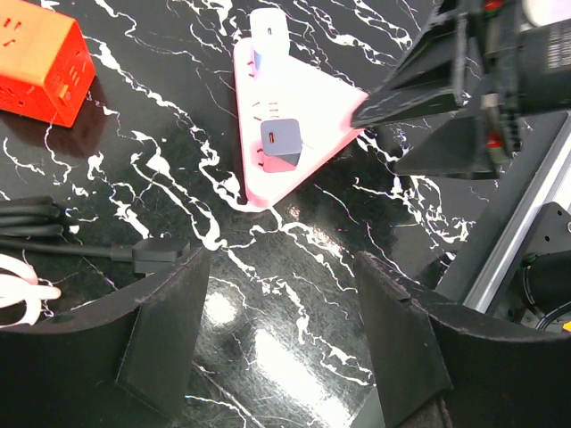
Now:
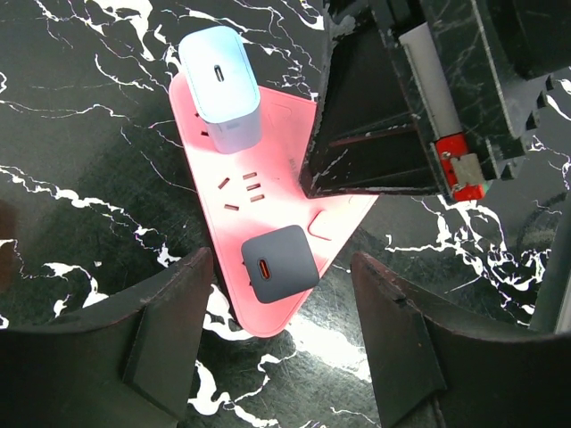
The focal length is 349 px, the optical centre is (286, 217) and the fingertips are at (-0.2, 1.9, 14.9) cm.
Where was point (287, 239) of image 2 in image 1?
[288, 125]
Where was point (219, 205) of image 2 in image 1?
[250, 116]
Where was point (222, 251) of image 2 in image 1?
[245, 147]
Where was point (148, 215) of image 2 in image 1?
[201, 121]
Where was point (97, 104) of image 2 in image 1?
[185, 51]
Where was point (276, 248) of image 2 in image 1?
[281, 127]
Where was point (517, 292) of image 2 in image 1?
[444, 242]
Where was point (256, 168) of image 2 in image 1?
[278, 100]
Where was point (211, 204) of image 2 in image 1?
[244, 115]
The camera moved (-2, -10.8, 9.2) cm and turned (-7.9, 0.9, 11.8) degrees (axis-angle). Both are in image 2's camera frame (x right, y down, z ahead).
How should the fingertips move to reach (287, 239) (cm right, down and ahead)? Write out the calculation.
Same point in image 1: (288, 125)
Lens distortion: small
Without the rotation = (288, 125) rotated by (7.9, -0.9, -11.8) degrees = (258, 74)
Shift in y = 74 - 239 = -165 px
Pixels from centre = 74 - 217 = -143 px
Depth = (focal length * move down - pixels from centre * move ahead) / shift = (349 * (-10.8) - (-143) * 9.2) / (-165) = (-3769.2 - (-1315.6)) / (-165) = -2453.6 / (-165) = 14.9 cm
Right of the camera = (x - centre x) * depth / focal length = (287 - 286) * 14.9 / 349 = 0.0 cm
Down from the camera = (y - centre y) * depth / focal length = (239 - 217) * 14.9 / 349 = 0.9 cm
Offset = (right, down, depth) - fingertips = (0.0, 0.9, 14.9) - (-0.2, 1.9, 14.9) = (0.2, -1.0, 0.0) cm
Would closing now pinch that exact spot? maybe
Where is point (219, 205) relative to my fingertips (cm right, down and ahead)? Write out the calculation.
Same point in image 1: (250, 116)
Lens distortion: small
Without the rotation = (250, 116) rotated by (7.9, -0.9, -11.8) degrees = (216, 72)
Shift in y = 72 - 205 = -133 px
Pixels from centre = 72 - 217 = -145 px
Depth = (focal length * move down - pixels from centre * move ahead) / shift = (349 * (-10.8) - (-145) * 9.2) / (-133) = (-3769.2 - (-1334)) / (-133) = -2435.2 / (-133) = 18.3 cm
Right of the camera = (x - centre x) * depth / focal length = (219 - 286) * 18.3 / 349 = -3.5 cm
Down from the camera = (y - centre y) * depth / focal length = (205 - 217) * 18.3 / 349 = -0.6 cm
Offset = (right, down, depth) - fingertips = (-3.5, -0.6, 18.3) - (-0.2, 1.9, 14.9) = (-3.3, -2.5, 3.4) cm
Would closing now pinch that exact spot? no
